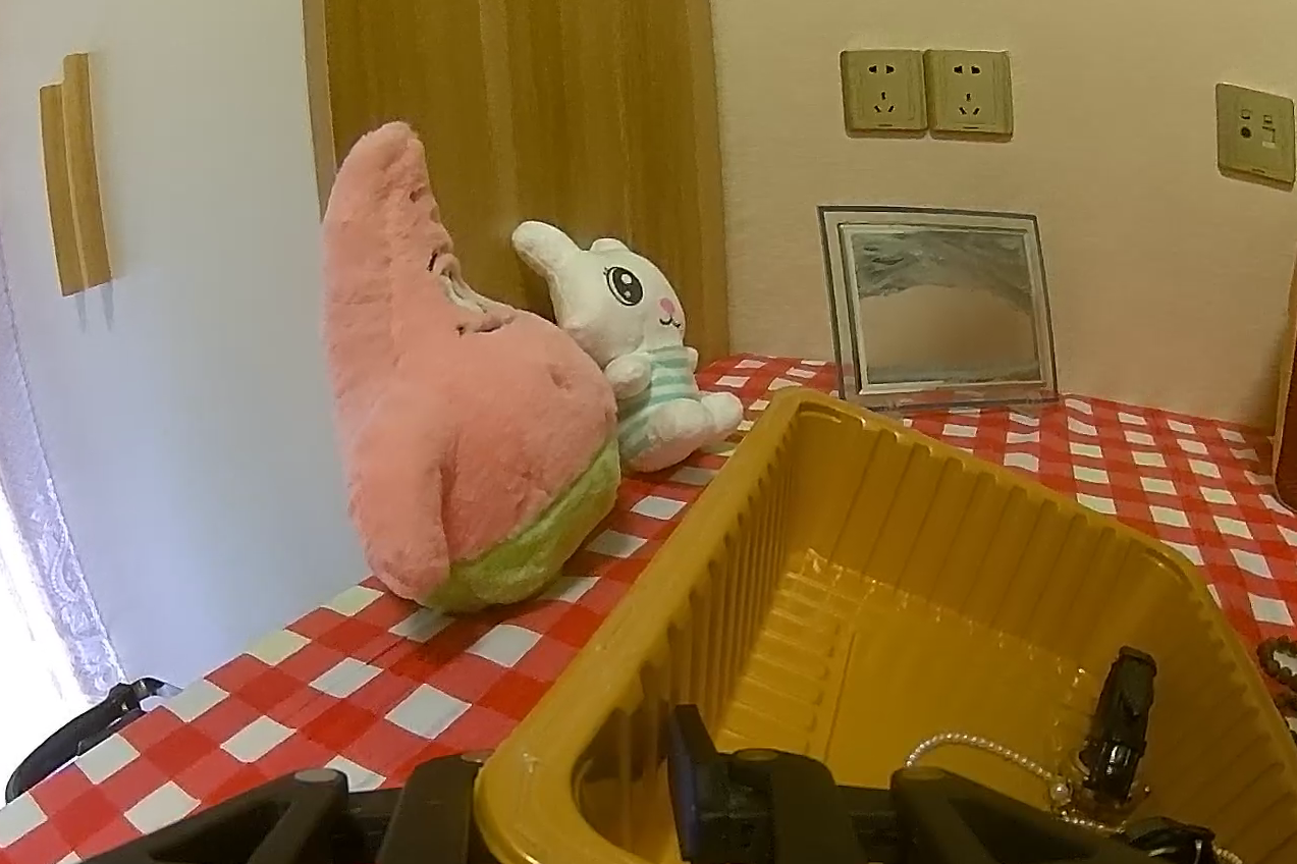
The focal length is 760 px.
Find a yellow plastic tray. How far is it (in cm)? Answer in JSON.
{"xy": [860, 592], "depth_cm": 32.2}
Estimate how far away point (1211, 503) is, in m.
0.427
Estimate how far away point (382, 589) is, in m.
0.411
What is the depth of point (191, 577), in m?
0.671
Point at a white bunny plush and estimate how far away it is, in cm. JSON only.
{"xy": [617, 302], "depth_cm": 47.5}
